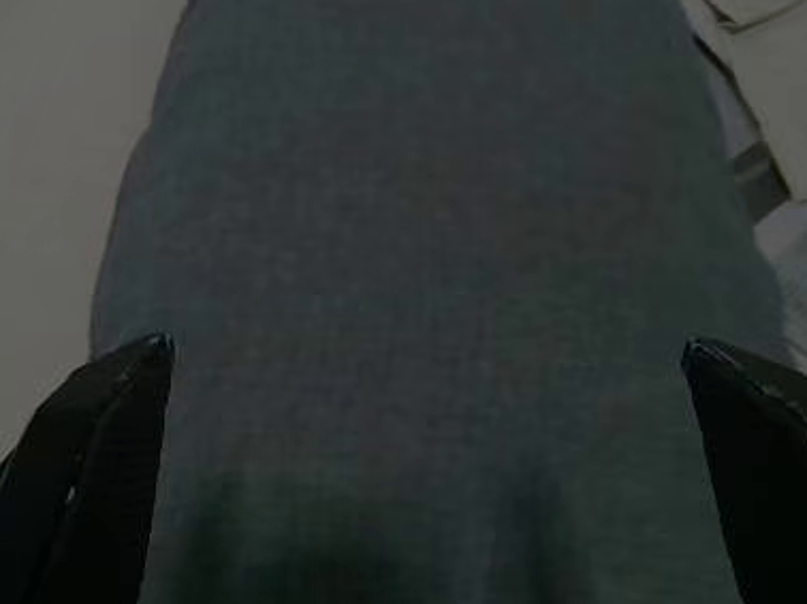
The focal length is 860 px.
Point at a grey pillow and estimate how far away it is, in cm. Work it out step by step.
Position in the image: (428, 227)
Edges: (95, 321), (778, 321)
Apparent size = 778 - 95 = 683 px
Actual size ~ 21.6 cm
Depth = focal length * actual size / apparent size = 860 * 21.6 / 683 = 27.2 cm
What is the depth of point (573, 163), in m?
0.30
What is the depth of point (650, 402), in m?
0.24
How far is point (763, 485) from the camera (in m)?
0.09
